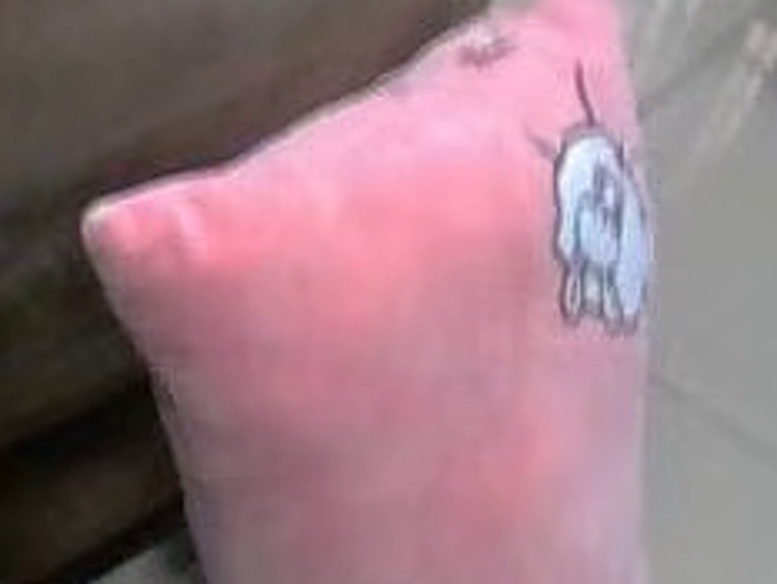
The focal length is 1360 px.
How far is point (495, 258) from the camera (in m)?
0.480
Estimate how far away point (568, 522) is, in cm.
54.4
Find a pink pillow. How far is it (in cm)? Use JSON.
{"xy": [428, 485], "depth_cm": 50.1}
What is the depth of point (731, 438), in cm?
85.3
